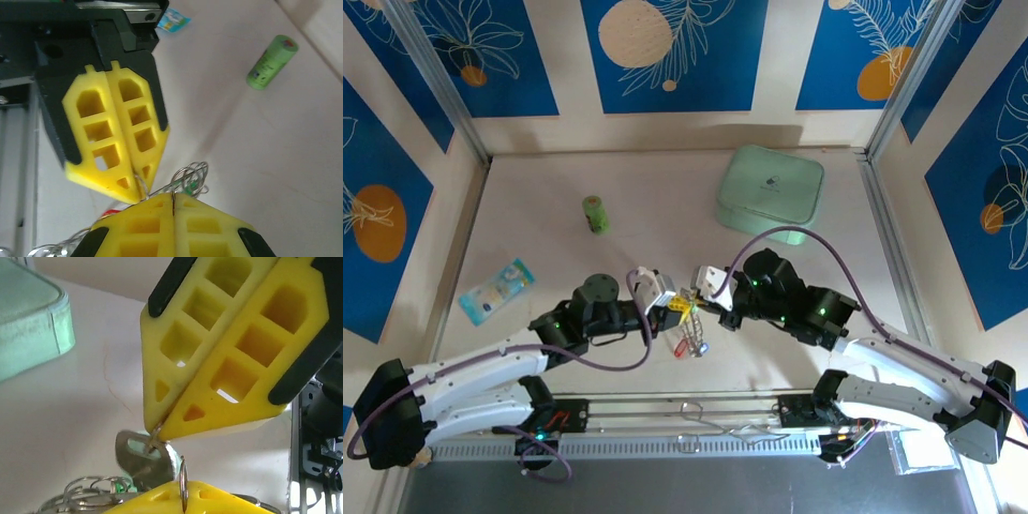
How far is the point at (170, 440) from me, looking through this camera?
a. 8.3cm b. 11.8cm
a.
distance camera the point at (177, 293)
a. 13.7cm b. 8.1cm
b.
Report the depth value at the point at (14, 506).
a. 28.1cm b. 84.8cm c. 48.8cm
a.
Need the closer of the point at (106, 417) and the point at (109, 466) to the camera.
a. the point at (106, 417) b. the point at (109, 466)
b.
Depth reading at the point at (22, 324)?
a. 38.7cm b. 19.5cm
a.
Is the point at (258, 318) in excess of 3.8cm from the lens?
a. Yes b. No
a.
